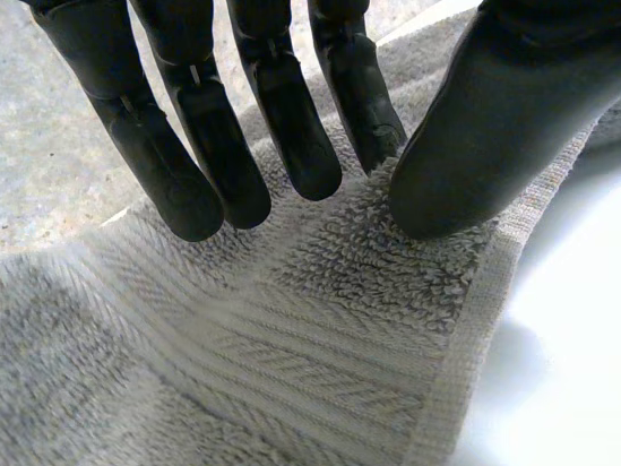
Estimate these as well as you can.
Please report the distance between the lens and pixel <122, 166>. Report lengths in meters. Answer in JSON.
Answer:
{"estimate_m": 0.510}
How much is the distance from pixel <24, 232> to pixel <52, 175> (meters)? Answer in JSON.
Answer:
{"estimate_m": 0.064}
If I'm looking through this camera, how far away is pixel <43, 33> (meters)? Answer in JSON.
Answer:
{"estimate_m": 0.453}
Depth of pixel <24, 232> from the viewer (meters)? Answer in JSON.
Answer:
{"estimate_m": 0.457}
What's the depth of pixel <52, 203> in this frame (meters)? Answer in JSON.
Answer:
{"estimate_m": 0.470}
I'd like to know the distance between pixel <122, 166> and pixel <43, 33>. Report lengths in meters. Answer in JSON.
Answer:
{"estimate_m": 0.151}
What depth does the camera see pixel <67, 227> at (meters)? Answer in JSON.
Answer:
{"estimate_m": 0.480}
